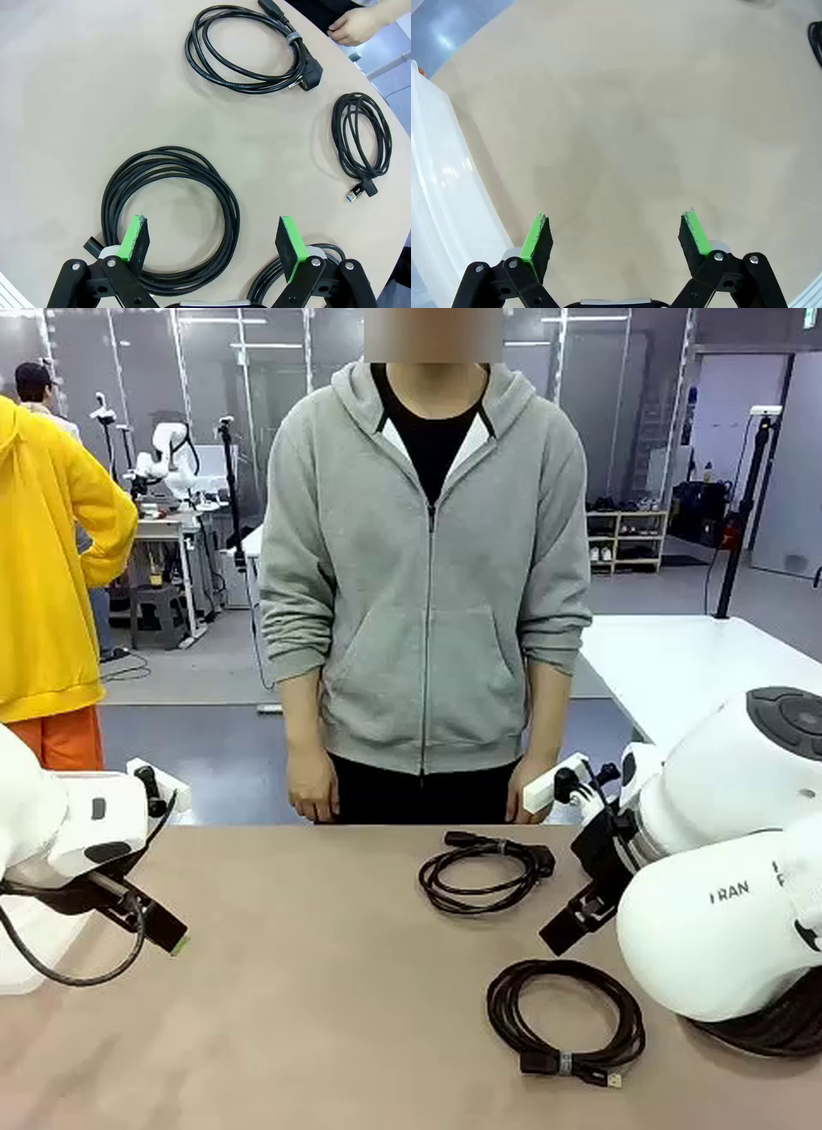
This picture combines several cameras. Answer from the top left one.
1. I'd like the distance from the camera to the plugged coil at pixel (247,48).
287 millimeters, roughly.
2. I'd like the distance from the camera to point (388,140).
298 millimeters, roughly.
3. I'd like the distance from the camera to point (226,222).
243 millimeters, roughly.
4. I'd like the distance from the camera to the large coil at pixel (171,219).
246 millimeters, roughly.
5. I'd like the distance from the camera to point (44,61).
237 millimeters, roughly.
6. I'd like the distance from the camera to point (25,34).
234 millimeters, roughly.
